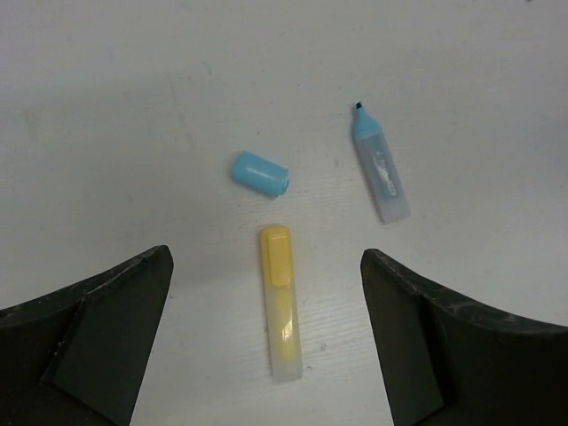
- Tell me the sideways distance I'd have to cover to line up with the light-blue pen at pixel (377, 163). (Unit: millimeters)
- Right by 86 millimeters.
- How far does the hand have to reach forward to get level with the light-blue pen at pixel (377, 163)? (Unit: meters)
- 0.131 meters.
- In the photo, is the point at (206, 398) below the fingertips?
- Yes.
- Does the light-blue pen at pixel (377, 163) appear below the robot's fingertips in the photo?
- No.
